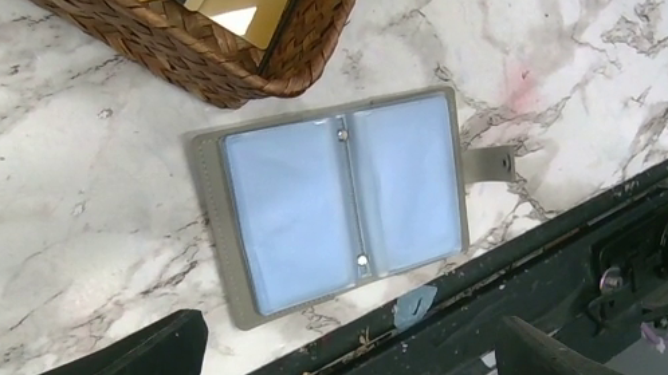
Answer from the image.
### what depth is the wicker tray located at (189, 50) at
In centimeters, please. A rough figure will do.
17 cm

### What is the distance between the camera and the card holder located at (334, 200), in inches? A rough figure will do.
11 in

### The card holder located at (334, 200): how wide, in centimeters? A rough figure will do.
10 cm

